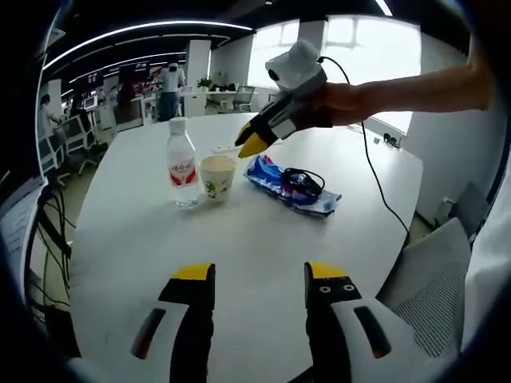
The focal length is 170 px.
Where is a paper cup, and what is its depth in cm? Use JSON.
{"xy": [217, 176], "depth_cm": 29.9}
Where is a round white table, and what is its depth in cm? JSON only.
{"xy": [240, 239], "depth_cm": 27.3}
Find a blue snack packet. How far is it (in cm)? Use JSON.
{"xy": [269, 177], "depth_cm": 39.0}
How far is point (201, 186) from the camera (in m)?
0.380
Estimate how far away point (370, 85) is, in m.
0.175
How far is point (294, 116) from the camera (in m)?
0.215
